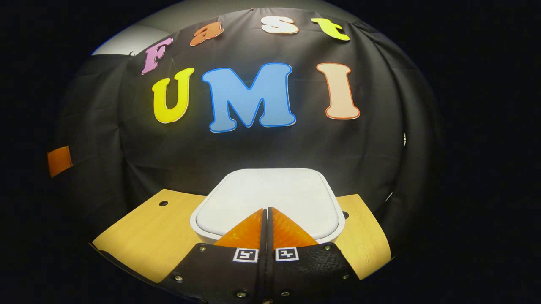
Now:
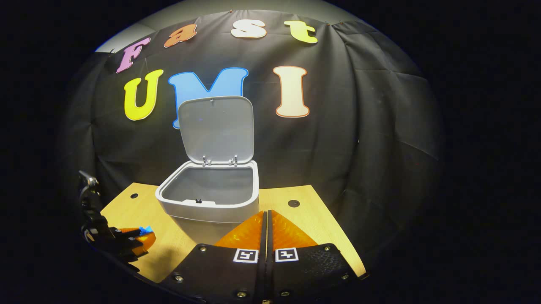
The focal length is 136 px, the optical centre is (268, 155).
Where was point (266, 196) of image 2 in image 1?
hidden
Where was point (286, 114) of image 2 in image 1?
[337, 115]
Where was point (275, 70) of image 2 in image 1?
[319, 67]
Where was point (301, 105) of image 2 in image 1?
[351, 105]
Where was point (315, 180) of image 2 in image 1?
[363, 189]
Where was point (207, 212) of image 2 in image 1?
hidden
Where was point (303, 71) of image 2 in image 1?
[347, 69]
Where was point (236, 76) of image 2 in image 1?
[279, 72]
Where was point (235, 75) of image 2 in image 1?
[277, 71]
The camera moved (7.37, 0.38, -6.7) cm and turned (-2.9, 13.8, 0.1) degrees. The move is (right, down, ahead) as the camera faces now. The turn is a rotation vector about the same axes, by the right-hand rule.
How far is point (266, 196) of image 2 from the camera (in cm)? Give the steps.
Same point in image 1: hidden, so can't triangulate
Estimated depth ≈ 64.0 cm
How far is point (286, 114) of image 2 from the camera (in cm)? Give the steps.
Same point in image 1: (337, 115)
Lens distortion: too large to triangulate
Estimated depth ≈ 58.1 cm
